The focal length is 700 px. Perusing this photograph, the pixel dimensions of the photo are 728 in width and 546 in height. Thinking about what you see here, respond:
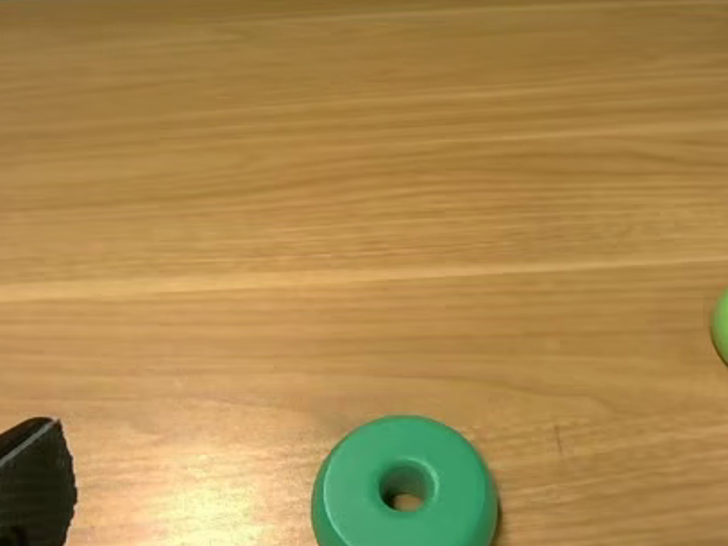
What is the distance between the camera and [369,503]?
0.216m

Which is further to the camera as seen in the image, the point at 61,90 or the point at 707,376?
the point at 61,90

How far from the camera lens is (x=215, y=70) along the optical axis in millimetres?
466

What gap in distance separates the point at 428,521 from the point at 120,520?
10.3 centimetres

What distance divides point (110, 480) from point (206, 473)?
33 mm

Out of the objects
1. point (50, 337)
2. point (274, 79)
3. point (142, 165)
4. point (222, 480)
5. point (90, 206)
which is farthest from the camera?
point (274, 79)

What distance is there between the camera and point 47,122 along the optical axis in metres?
0.426

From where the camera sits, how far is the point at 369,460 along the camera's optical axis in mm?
226

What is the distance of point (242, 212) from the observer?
0.354 meters

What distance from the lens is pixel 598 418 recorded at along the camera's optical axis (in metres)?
0.256

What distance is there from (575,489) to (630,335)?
0.076 meters

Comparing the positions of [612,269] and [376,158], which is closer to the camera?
[612,269]

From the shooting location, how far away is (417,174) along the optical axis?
0.370 metres

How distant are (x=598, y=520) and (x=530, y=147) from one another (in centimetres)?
21.5

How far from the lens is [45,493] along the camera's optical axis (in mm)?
79

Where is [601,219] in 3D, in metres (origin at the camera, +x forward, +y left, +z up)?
(0.336, -0.116, 0.026)

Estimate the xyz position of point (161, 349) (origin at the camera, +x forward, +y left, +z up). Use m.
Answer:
(0.292, 0.082, -0.031)

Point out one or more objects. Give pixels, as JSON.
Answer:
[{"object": "dark green ring", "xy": [405, 507]}]
